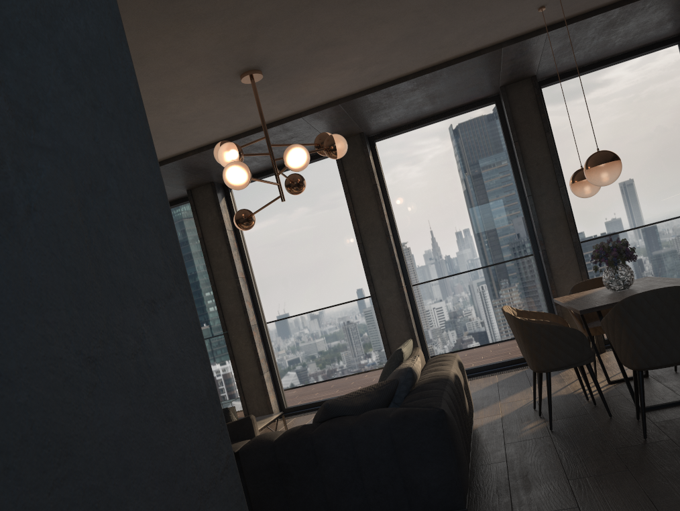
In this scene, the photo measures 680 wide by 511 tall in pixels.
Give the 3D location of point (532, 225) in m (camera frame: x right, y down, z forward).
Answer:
(2.13, -0.32, 6.61)

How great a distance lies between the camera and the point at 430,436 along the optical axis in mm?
2791

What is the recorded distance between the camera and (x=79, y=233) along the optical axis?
1.90 feet

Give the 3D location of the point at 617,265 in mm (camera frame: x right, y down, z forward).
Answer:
(2009, 75, 4308)

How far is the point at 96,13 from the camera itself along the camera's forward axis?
736mm

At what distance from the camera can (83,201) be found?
60 cm

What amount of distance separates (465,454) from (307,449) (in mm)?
801

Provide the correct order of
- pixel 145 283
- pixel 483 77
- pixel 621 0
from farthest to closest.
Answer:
1. pixel 483 77
2. pixel 621 0
3. pixel 145 283

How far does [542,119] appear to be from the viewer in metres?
6.40

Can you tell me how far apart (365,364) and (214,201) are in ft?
8.92

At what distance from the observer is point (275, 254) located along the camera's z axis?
291 inches

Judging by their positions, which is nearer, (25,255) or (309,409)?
(25,255)

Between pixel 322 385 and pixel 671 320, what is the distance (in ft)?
15.2

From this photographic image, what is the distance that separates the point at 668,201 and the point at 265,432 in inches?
198

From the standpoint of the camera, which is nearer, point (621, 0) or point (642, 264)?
point (621, 0)

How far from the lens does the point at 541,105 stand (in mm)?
6413

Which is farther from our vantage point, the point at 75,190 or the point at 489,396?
the point at 489,396

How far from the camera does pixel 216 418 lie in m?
0.73

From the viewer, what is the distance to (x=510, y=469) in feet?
11.0

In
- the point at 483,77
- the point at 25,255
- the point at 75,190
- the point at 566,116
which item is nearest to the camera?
the point at 25,255

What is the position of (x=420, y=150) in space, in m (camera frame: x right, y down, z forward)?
(0.94, -1.20, 7.00)

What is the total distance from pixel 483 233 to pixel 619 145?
1.68 m

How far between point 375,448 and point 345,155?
4582 mm
